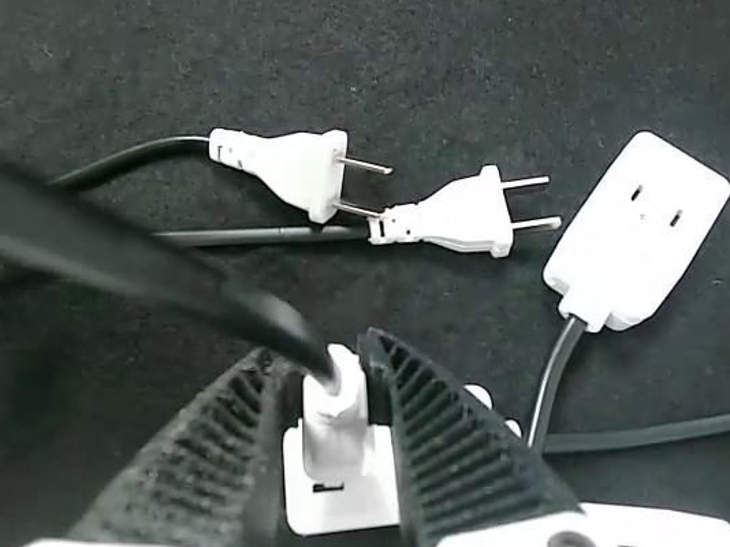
- Judge whether the white plug at (x=336, y=409) lies more than 21 cm away from the camera. Reply YES or NO.
- NO
- Now determine: the outlet socket at (x=341, y=505) or point (x=222, y=115), which is farther from the camera?
- Point (x=222, y=115) is the more distant one.
- How far back from the lens is the table at (x=89, y=33)? Round it.
- Approximately 19 cm.
- Please compute the straight-line distance between the white plug at (x=336, y=409) and the table at (x=89, y=33). Round it.
- ~15 cm
- Nearer to camera: point (x=506, y=442), or point (x=573, y=350)?
- I'd say point (x=506, y=442).
- Please tell me the depth of point (x=662, y=214) as seen from the camera. Round it.
- It's 16 cm away.
